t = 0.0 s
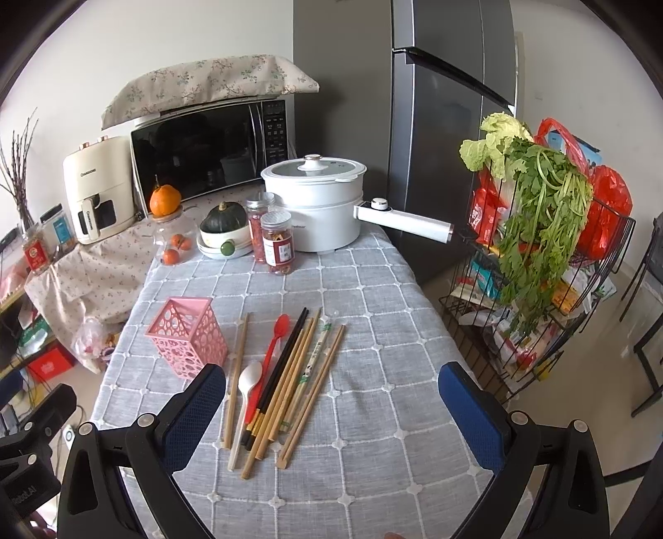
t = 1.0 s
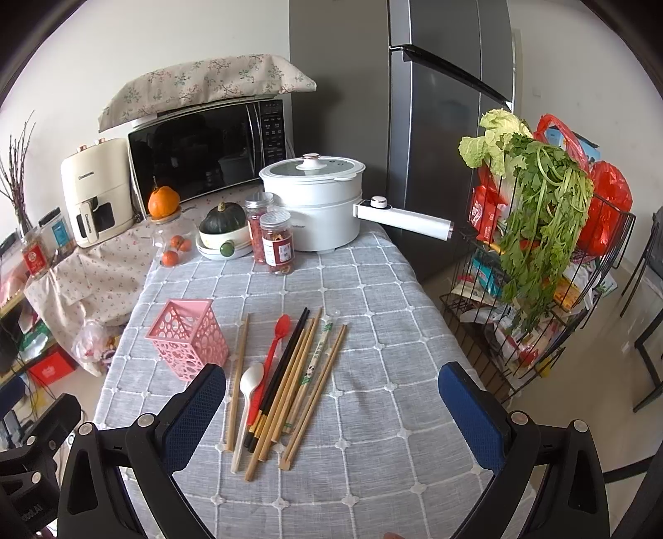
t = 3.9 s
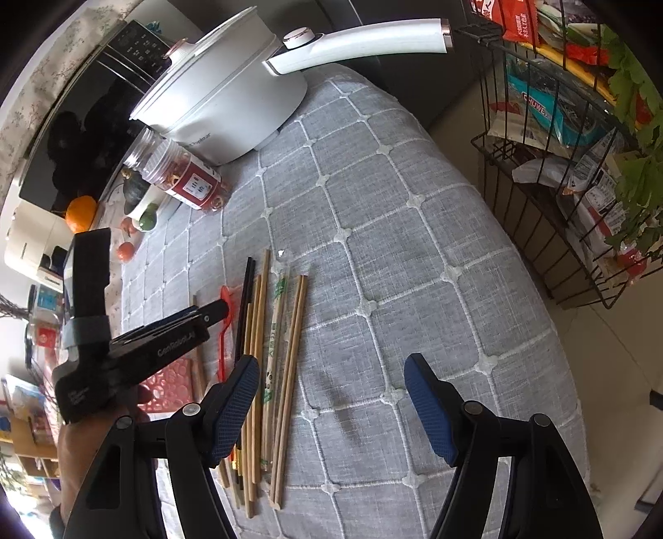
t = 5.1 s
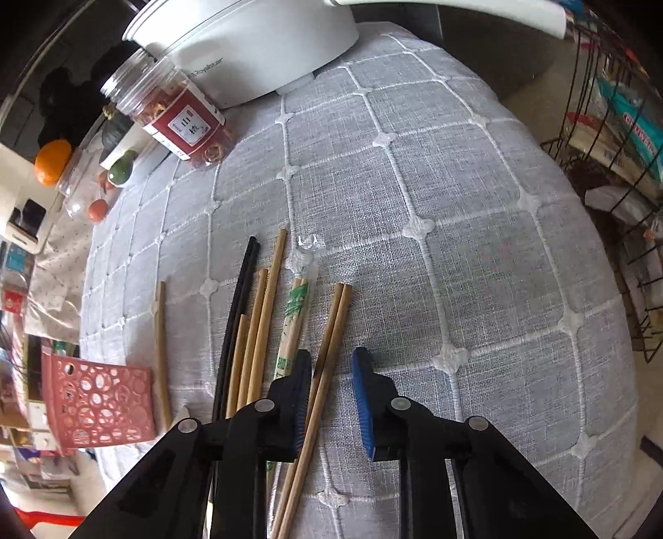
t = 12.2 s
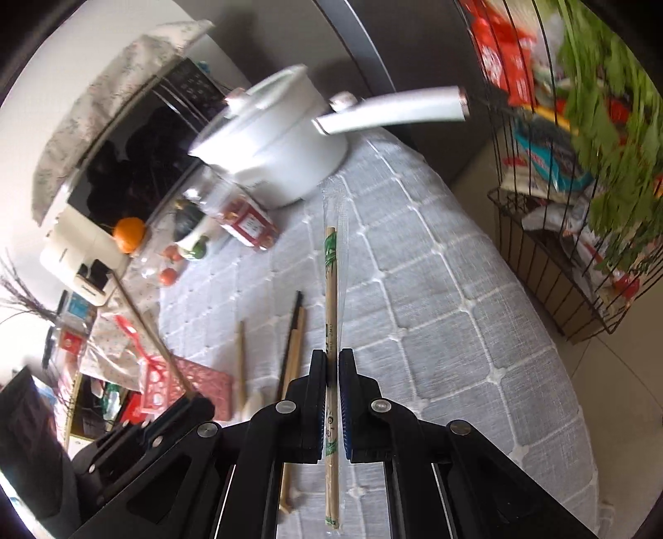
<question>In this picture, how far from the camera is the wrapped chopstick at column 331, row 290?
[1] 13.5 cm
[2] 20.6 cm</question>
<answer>1</answer>
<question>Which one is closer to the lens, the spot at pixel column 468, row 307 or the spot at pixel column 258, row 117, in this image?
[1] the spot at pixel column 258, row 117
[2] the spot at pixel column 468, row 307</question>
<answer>2</answer>
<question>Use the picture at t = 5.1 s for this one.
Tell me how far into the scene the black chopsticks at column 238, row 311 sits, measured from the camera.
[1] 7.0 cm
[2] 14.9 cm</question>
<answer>2</answer>
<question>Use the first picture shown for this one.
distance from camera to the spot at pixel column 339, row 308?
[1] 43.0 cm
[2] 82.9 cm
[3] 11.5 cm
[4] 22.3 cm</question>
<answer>1</answer>
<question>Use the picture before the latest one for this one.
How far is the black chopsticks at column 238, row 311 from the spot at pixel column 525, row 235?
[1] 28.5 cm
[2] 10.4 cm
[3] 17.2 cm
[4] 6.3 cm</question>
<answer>3</answer>
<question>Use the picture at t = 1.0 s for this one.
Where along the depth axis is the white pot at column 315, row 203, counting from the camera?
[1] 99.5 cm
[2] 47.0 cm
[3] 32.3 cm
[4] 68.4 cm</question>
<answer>2</answer>
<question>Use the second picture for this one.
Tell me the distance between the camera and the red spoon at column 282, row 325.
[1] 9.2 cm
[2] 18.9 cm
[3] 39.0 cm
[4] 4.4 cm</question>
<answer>3</answer>
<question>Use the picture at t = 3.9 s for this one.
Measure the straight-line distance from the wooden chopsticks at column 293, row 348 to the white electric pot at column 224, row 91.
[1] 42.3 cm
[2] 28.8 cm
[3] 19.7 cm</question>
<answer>2</answer>
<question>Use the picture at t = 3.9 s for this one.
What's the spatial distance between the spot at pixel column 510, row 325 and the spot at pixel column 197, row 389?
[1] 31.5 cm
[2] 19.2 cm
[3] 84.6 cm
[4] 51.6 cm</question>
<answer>1</answer>
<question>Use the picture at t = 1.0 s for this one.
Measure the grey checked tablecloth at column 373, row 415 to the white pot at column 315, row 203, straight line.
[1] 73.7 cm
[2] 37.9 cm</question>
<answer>2</answer>
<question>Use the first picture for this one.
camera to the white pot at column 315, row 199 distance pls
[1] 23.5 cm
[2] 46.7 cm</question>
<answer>2</answer>
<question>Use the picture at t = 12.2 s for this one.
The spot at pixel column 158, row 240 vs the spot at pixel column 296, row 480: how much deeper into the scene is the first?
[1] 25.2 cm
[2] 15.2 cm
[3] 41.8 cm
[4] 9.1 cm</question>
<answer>1</answer>
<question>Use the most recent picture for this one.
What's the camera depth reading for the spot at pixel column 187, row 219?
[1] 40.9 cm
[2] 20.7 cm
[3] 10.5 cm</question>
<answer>1</answer>
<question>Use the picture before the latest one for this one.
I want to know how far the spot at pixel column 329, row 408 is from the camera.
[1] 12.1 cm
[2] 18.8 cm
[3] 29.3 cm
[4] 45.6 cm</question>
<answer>1</answer>
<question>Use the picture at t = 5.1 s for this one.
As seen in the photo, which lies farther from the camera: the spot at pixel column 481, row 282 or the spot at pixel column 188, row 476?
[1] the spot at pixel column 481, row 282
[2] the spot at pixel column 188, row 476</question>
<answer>1</answer>
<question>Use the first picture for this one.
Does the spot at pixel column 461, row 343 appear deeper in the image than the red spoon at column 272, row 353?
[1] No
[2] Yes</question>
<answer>2</answer>
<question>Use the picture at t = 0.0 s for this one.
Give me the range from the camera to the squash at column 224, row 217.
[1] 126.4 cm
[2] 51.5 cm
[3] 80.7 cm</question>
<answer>2</answer>
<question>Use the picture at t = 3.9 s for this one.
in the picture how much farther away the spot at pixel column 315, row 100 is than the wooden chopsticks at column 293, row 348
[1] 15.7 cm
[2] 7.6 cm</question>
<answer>2</answer>
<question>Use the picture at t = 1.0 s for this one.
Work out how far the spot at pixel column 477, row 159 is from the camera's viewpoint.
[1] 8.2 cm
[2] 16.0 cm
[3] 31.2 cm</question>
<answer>3</answer>
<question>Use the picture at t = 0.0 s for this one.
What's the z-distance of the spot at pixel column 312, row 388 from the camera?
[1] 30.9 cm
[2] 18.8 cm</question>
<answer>1</answer>
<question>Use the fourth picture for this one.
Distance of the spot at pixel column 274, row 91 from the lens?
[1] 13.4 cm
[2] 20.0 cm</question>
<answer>2</answer>
